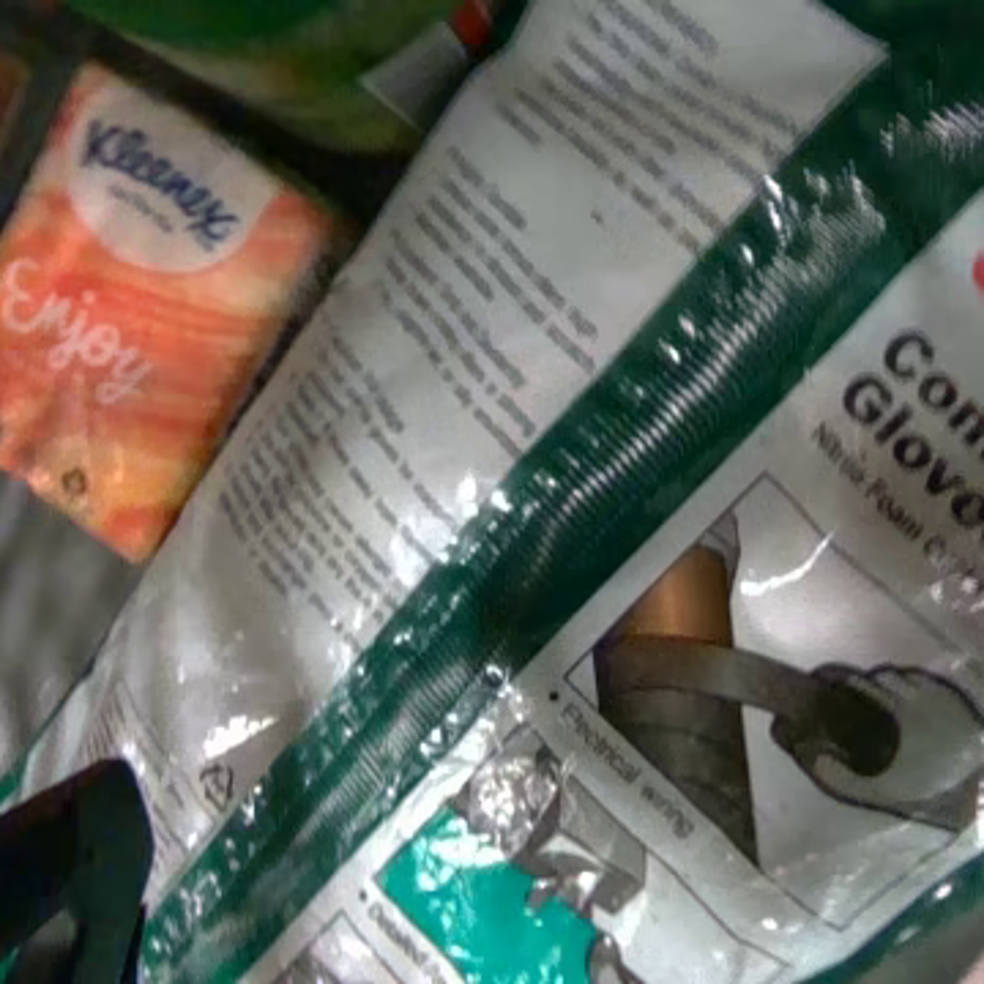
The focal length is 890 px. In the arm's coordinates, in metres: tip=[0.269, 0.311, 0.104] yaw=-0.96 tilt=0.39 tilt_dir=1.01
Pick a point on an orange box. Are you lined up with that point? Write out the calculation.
Orange box: pixel (162, 250)
Spot straight below the gripper: (622, 719)
Error right in the image ≈ -0.082 m
Error up in the image ≈ 0.069 m
Image right, in the arm's axes = (cos(yaw), sin(yaw)) = (cos(-0.96), sin(-0.96)) = (0.574, -0.819)
Image up, in the arm's axes = (-sin(yaw), cos(yaw)) = (0.819, 0.574)
Move = error right × image right + error up × image up = -0.082 × (0.574, -0.819) + 0.069 × (0.819, 0.574) = (0.009, 0.107) m
Target = tip + move = (0.269, 0.311) + (0.009, 0.107) = (0.278, 0.418) m
Distance to move = √(0.009² + 0.107²) = 0.107 m
Lined up (within 0.02 m)? 0.107 ≥ 0.02, so no
